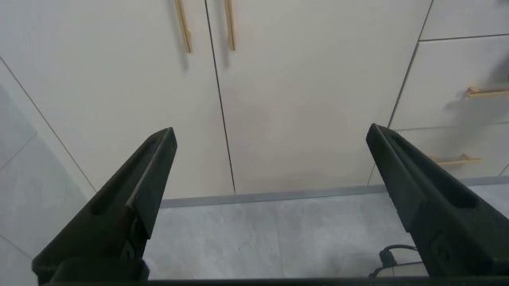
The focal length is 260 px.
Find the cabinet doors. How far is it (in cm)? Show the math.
Location: (310, 103)
Opposite edges: (222, 96), (396, 96)
Size in the image = 396 - 222 = 174 px
Physical size: about 38.8 cm
Distance from the camera = focal length * physical size / size in the image = 260 * 38.8 / 174 = 58.0 cm
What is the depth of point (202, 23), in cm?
44.9
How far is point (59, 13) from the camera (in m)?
0.423
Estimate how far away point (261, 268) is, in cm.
71.1
